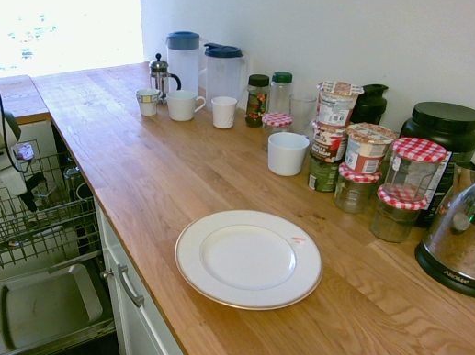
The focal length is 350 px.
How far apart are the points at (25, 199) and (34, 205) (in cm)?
3.5
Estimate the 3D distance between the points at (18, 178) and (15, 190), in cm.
3.4
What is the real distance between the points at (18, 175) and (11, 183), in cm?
2.6
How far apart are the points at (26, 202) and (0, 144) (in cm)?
24.2
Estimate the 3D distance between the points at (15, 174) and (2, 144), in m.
0.106
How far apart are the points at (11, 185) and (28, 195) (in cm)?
9.9
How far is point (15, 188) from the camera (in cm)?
91.0
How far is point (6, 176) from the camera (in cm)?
89.1
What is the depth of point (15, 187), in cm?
90.9
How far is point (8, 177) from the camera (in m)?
0.893
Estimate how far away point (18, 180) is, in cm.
90.6
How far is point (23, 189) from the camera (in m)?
0.921
